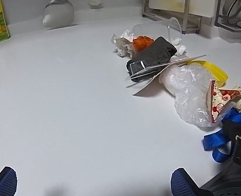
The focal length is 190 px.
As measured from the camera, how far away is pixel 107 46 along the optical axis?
1.389ft

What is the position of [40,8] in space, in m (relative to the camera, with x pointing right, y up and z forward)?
(-0.237, 0.286, 0.514)

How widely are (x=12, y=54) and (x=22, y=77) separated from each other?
0.13m

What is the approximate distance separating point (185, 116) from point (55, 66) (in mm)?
241

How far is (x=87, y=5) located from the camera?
23.24 inches

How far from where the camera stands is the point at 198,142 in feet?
0.69

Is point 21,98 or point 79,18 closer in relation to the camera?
point 21,98

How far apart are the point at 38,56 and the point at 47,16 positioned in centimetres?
18.6

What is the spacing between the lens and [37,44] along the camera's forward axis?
43.4cm

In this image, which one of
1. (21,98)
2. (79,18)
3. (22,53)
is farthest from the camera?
(79,18)

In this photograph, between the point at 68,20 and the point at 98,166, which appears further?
the point at 68,20

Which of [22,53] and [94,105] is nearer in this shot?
[94,105]

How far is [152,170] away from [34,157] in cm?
12.0

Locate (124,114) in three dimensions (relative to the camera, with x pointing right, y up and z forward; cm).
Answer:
(0.5, -2.0, 24.2)

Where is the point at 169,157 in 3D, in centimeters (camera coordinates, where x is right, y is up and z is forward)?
(5.3, -6.1, 19.0)

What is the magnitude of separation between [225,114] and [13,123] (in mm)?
263

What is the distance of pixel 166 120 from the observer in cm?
23.7

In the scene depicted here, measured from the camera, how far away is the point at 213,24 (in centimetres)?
55.3

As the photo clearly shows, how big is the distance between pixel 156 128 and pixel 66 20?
0.46 m

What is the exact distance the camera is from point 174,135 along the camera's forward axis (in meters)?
0.22

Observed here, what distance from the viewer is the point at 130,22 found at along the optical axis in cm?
61.6

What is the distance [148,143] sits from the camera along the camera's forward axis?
205 mm

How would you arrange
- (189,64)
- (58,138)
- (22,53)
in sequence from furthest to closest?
(22,53) → (189,64) → (58,138)
